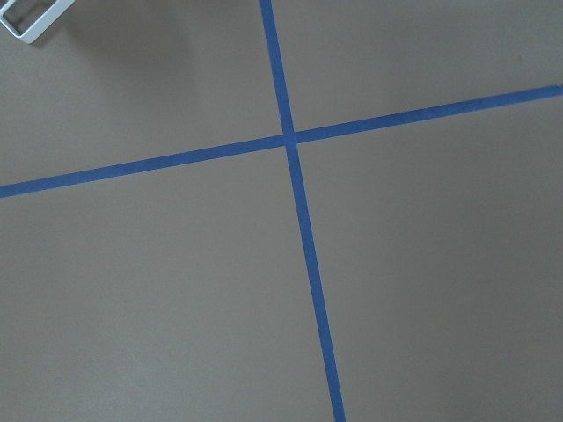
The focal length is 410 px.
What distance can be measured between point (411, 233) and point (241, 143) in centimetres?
16.6

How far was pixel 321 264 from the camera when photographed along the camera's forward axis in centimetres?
35.7

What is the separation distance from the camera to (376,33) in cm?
34.2

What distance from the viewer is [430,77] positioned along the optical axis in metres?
0.345

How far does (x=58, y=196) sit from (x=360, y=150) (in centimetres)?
26.3

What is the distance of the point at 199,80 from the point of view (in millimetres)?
346

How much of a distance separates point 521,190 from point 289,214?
0.200 m

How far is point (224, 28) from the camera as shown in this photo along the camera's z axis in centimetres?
34.2

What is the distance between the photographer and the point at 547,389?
363mm

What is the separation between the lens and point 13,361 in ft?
1.191

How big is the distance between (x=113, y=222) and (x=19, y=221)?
8.2 cm

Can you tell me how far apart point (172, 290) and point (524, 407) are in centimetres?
33.0

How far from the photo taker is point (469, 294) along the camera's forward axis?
0.358 meters

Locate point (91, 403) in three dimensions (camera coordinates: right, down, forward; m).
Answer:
(-0.170, 0.170, 0.364)

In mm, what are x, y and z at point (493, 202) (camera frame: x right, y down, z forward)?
(182, -9, 352)

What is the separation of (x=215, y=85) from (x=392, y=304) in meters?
0.243

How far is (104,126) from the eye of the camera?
1.144 ft

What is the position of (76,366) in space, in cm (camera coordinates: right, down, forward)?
(-18.2, 13.6, 36.3)
